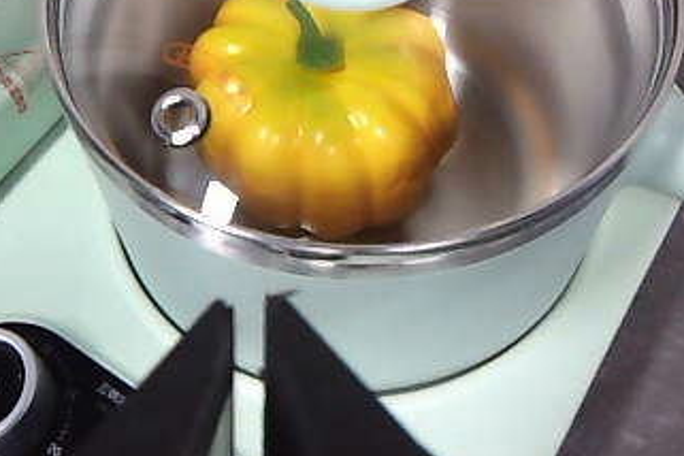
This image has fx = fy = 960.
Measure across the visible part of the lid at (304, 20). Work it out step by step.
True size ≈ 15.2 cm
Endpoints: (45, 20), (682, 20)
Apparent size = 682 − 45 = 637 px
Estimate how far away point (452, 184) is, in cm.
28.1
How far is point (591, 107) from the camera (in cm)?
24.3
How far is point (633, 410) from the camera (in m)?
0.31
